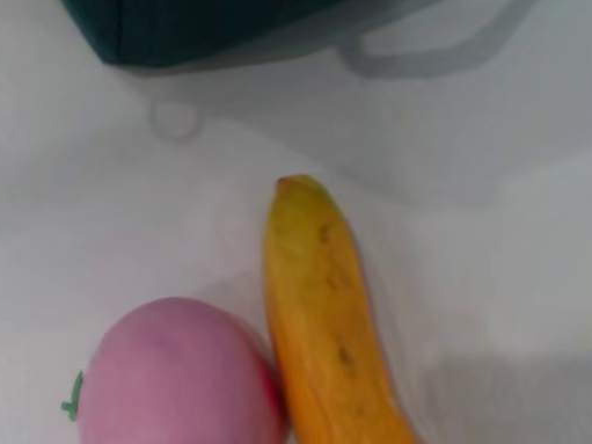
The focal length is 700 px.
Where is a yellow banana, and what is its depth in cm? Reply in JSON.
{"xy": [341, 398], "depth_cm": 22.4}
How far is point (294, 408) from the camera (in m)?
0.234
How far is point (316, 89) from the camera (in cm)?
33.9
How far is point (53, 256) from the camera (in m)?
0.291
